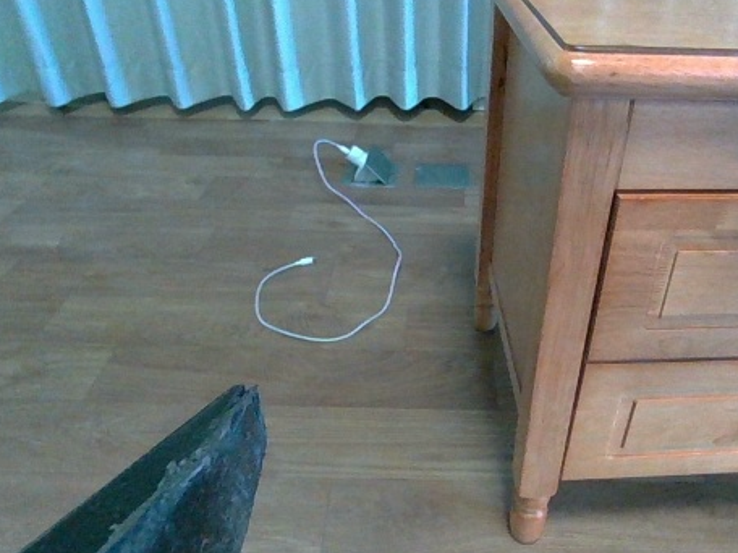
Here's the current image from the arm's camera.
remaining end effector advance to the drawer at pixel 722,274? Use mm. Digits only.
336

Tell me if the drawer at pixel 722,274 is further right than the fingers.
Yep.

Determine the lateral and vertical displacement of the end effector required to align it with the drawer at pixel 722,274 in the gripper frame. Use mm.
189 right; 162 down

